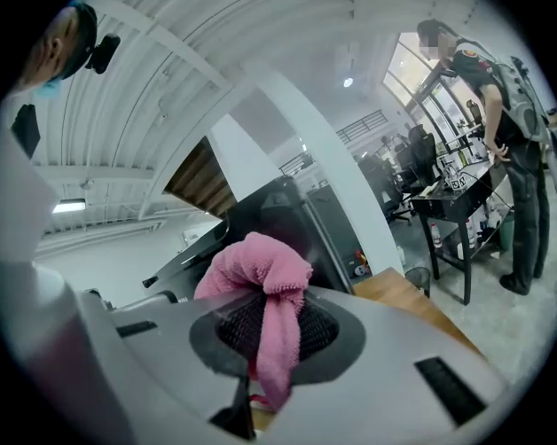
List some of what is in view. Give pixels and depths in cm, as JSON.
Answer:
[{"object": "cloth", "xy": [254, 261], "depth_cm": 8.8}]

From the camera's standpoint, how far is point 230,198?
2.71 meters

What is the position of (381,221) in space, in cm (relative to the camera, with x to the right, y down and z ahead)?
(71.4, -0.6, 79.2)

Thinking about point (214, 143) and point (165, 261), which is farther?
point (165, 261)

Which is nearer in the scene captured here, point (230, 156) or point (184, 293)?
point (184, 293)

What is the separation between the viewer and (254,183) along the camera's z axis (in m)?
1.80

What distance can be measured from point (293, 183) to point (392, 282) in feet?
2.23

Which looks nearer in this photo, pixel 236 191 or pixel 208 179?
pixel 236 191

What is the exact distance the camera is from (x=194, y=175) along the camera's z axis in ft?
6.85

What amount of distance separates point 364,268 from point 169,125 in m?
2.86

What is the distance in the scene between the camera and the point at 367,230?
83.8cm

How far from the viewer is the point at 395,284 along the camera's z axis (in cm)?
44.3

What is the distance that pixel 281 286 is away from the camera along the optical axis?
7.8 cm

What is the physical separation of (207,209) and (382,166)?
3.31 m

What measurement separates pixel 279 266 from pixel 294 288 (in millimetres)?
17

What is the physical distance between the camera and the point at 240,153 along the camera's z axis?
1.89m

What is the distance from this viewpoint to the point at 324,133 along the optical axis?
827mm

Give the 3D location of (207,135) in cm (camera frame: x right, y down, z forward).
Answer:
(-92.3, -112.5, 142.0)
